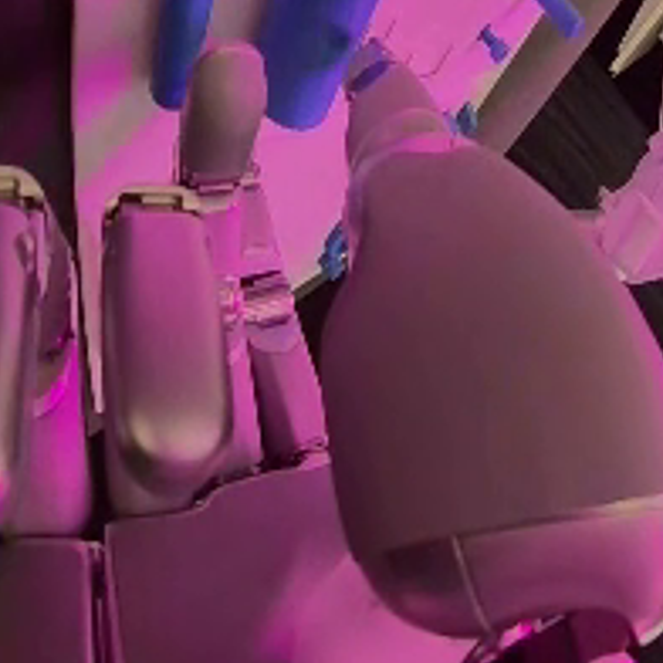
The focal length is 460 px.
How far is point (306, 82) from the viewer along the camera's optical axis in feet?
0.43

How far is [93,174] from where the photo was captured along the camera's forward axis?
14.3 cm

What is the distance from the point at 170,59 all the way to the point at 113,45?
1.9 centimetres

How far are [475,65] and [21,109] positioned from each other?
0.966 feet

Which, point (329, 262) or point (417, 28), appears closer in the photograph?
point (417, 28)

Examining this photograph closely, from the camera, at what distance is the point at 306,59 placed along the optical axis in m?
0.12

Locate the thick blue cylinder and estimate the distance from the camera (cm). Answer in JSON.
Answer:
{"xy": [323, 5], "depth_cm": 11.0}

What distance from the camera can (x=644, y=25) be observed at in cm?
124.3

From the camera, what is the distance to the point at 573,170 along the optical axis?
1.72 m

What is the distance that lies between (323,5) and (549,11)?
0.703ft

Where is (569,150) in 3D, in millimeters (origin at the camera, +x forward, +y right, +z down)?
(1752, 1053, -593)

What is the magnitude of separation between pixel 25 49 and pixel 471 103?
361 mm

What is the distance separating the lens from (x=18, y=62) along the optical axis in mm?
94

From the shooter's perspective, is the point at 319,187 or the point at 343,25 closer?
the point at 343,25

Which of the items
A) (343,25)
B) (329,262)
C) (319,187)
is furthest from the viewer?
(329,262)

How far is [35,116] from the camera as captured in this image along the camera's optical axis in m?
0.11

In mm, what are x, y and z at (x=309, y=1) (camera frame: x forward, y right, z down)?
(110, -6, -72)

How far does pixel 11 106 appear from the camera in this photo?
10.2cm
